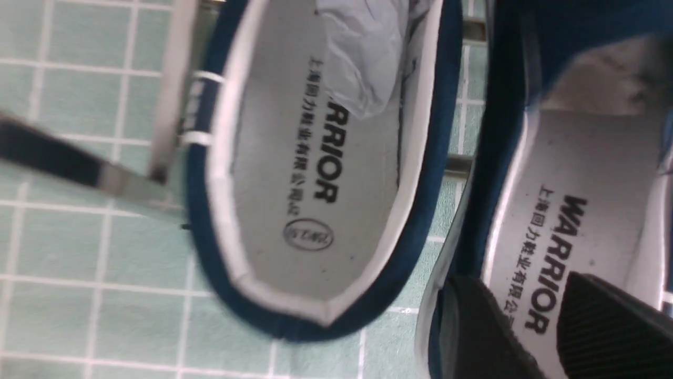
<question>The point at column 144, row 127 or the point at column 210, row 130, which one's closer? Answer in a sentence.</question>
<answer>Measured from the camera, the closer of the point at column 210, row 130 and the point at column 144, row 127 is the point at column 210, row 130.</answer>
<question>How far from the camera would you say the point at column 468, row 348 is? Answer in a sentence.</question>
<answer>The distance between the camera and the point at column 468, row 348 comes out to 8.8 centimeters.</answer>
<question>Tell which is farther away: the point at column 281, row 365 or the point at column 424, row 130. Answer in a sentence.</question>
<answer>Looking at the point at column 281, row 365 and the point at column 424, row 130, the one further back is the point at column 281, row 365.</answer>
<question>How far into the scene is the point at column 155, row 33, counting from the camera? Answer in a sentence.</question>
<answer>The point at column 155, row 33 has a depth from the camera of 27.9 centimeters.</answer>
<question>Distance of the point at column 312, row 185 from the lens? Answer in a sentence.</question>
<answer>The camera depth at the point at column 312, row 185 is 17.2 centimeters.</answer>
